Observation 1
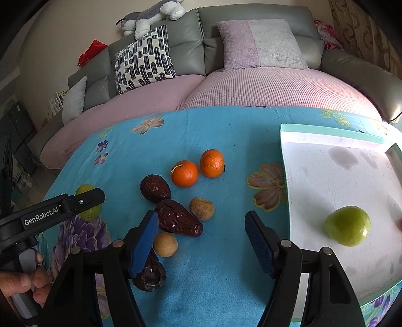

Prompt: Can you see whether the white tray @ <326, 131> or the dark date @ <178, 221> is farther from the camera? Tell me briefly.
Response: The white tray.

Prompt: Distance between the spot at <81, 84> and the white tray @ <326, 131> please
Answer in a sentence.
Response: My estimate is 160.7 centimetres.

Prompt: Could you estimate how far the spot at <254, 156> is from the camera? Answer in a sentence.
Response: That's 20.6 centimetres.

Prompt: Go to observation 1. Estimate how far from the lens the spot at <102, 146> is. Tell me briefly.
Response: 34.0 centimetres.

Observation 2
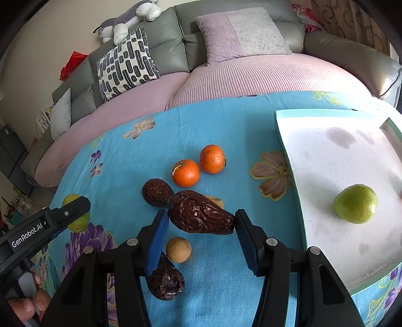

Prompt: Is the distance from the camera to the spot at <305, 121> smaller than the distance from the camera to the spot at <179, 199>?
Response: no

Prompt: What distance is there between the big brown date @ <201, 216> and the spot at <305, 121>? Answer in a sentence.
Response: I get 20.8 centimetres.

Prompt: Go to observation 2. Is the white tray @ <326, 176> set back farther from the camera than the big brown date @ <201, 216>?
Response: yes

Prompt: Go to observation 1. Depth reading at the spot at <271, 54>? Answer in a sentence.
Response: The depth is 46.4 centimetres.

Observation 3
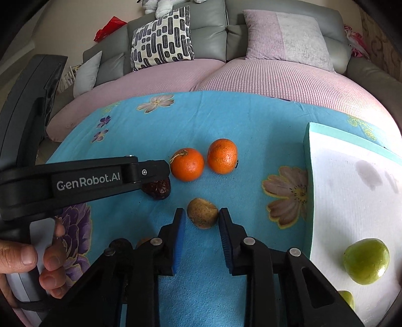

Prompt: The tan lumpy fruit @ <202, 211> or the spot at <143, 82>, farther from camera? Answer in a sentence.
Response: The spot at <143, 82> is the more distant one.

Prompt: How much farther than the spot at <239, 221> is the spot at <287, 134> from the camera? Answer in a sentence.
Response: That's about 5.5 centimetres.

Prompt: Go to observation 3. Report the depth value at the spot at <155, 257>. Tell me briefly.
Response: Roughly 7.0 centimetres from the viewpoint.

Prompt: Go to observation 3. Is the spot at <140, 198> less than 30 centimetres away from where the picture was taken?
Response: yes

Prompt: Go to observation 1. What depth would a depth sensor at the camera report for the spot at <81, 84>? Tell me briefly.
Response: About 88.6 centimetres from the camera.

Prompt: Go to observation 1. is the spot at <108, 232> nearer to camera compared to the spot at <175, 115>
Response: yes

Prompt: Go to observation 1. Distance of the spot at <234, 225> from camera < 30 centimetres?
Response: yes

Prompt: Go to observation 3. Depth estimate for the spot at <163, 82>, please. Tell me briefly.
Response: About 42.6 centimetres from the camera.

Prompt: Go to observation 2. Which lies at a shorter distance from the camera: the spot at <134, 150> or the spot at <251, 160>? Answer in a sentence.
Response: That would be the spot at <251, 160>.

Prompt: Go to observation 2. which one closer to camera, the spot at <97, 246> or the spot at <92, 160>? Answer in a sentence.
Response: The spot at <97, 246> is nearer.

